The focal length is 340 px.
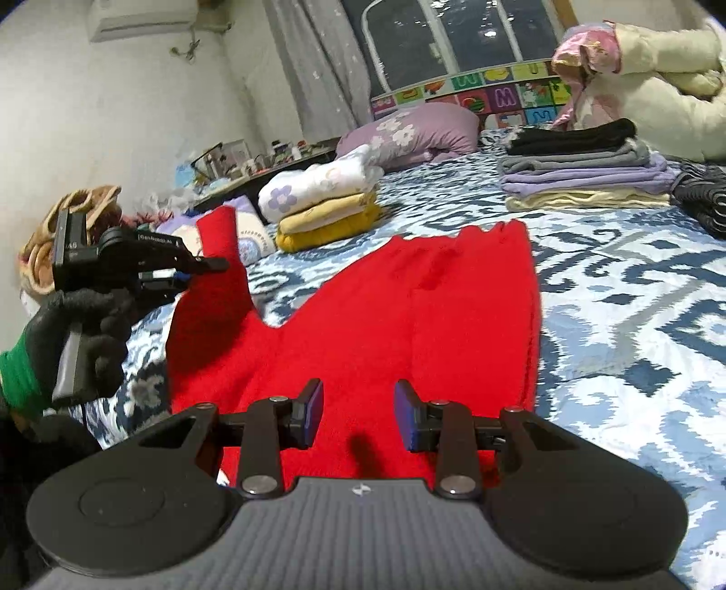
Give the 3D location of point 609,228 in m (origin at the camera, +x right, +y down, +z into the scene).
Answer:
(0.306, -0.095, 0.324)

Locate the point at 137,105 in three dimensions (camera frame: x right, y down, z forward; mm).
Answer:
(-1365, -1238, 1468)

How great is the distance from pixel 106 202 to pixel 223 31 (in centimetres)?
186.3

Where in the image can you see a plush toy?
[657, 77]

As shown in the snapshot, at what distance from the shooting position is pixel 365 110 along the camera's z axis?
1.751m

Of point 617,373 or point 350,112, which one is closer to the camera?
point 617,373

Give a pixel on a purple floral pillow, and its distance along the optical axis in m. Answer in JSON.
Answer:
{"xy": [408, 131], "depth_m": 1.228}

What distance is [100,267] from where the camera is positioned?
22.3cm

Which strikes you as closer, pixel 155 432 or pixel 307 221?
pixel 155 432

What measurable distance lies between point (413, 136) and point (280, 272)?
988 mm

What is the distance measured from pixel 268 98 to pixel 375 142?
4.297ft

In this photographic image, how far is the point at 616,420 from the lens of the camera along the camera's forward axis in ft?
0.433

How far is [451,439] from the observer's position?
75 millimetres

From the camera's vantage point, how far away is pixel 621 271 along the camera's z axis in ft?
0.789

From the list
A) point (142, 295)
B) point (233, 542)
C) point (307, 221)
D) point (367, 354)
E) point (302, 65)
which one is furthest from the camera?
point (302, 65)

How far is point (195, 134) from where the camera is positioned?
1827 millimetres

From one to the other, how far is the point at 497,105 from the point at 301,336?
1.750m

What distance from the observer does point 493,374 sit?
182 millimetres

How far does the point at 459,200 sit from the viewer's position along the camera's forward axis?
585 mm

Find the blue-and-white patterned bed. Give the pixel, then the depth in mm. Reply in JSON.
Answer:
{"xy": [635, 327], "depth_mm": 179}

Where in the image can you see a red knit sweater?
(408, 309)
